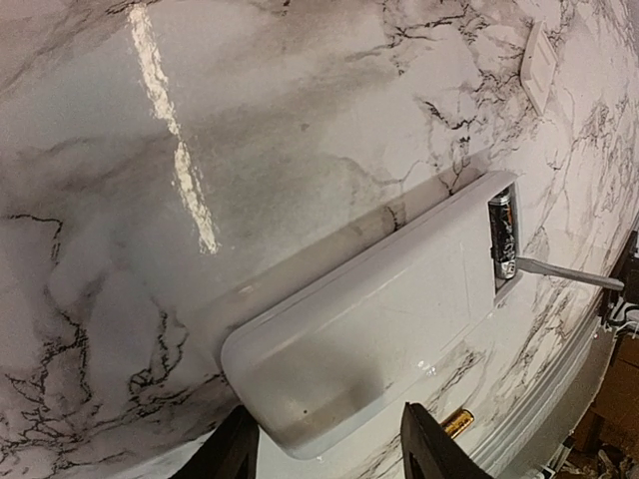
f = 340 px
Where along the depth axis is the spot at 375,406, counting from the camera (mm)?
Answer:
It's 102 millimetres away.
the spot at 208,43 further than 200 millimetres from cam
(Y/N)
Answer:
N
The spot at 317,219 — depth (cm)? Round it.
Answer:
The depth is 10 centimetres.
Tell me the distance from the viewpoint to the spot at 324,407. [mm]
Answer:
Roughly 90 millimetres from the viewpoint.
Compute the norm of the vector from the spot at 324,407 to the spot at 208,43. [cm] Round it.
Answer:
10 centimetres
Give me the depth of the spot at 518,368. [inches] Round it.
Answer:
Approximately 8 inches.
